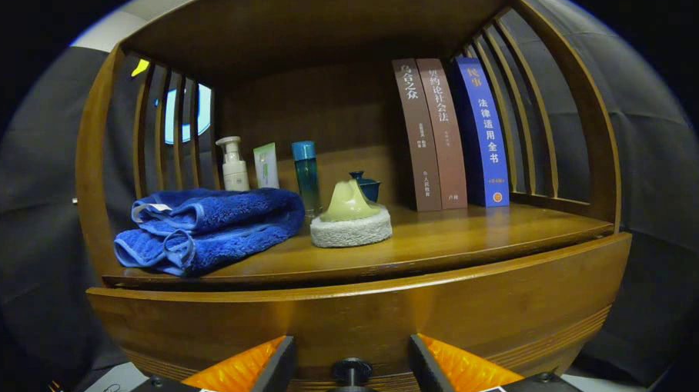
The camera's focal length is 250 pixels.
1. What is the depth value of point (278, 319)?
11.7cm
2. How much extra distance from the camera does point (288, 114) have compared with point (148, 151)?
21.5cm
3. How far into the scene is point (299, 91), counting from the camera?
49.3cm
